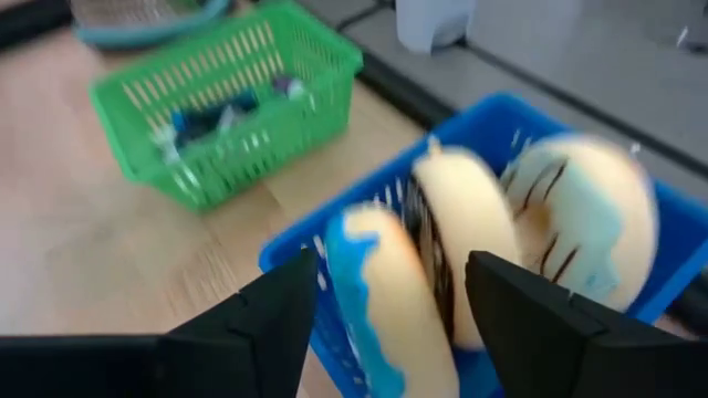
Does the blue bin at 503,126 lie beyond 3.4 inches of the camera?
Yes.
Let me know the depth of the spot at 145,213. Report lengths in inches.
9.4 inches.
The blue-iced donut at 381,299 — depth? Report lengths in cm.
10.8 centimetres.
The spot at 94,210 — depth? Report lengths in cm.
24.5 centimetres.
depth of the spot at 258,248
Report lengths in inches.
8.5 inches.
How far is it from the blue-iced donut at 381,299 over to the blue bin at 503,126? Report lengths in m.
0.126 metres.
